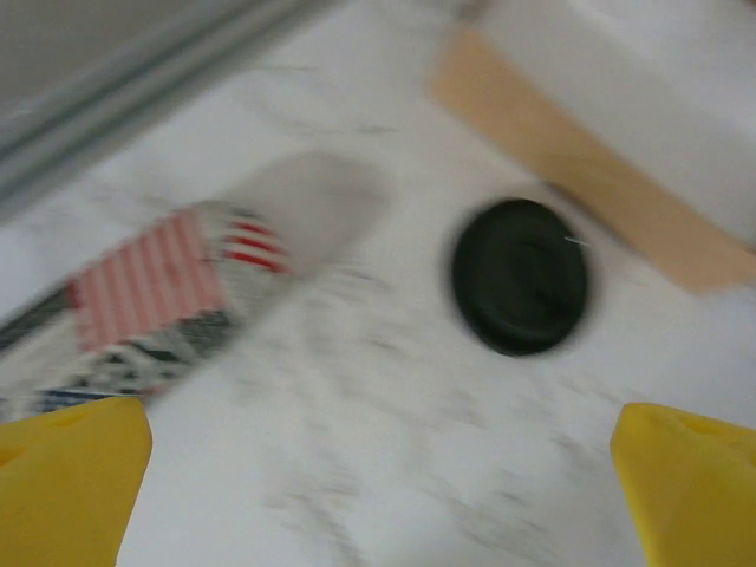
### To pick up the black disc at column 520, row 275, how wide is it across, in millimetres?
76

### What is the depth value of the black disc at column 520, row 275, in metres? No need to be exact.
0.24

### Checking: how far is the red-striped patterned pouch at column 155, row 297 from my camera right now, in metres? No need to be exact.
0.19

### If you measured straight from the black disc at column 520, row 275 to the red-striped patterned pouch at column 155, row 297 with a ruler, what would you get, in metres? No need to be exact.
0.17

